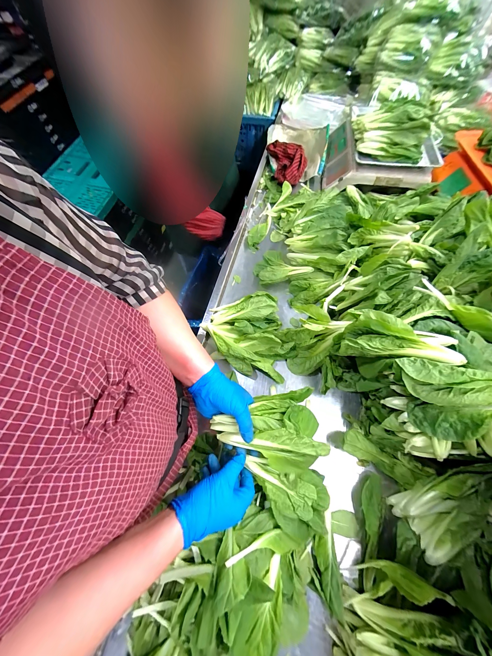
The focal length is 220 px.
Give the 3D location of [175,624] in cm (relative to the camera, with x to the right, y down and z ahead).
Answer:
(-9.4, 39.2, 29.5)

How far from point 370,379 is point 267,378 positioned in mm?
207

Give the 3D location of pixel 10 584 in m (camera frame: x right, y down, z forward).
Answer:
(-0.143, 0.156, 0.136)

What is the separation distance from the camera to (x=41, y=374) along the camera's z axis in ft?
0.514

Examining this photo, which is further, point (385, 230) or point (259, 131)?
point (259, 131)

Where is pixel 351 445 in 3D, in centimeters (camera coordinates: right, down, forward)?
(19.6, 21.9, 41.6)

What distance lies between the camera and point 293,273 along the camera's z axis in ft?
1.939

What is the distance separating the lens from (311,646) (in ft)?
1.120

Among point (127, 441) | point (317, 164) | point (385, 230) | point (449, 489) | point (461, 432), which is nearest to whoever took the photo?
point (127, 441)

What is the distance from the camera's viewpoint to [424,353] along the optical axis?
0.343 m

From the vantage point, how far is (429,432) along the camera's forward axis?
334 millimetres

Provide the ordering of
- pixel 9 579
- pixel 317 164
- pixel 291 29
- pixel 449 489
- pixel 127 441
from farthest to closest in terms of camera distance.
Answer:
1. pixel 291 29
2. pixel 317 164
3. pixel 449 489
4. pixel 127 441
5. pixel 9 579

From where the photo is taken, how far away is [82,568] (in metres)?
0.242

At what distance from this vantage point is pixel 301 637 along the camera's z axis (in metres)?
0.338

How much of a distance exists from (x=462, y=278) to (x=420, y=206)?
32.2 cm

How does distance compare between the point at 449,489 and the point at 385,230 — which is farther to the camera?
the point at 385,230

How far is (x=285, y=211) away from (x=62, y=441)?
748mm

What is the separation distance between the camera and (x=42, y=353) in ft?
0.513

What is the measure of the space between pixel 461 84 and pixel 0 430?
1344mm

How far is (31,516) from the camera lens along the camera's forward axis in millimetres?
147

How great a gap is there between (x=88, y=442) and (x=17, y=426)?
0.175ft

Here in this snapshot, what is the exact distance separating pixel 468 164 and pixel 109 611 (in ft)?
3.948
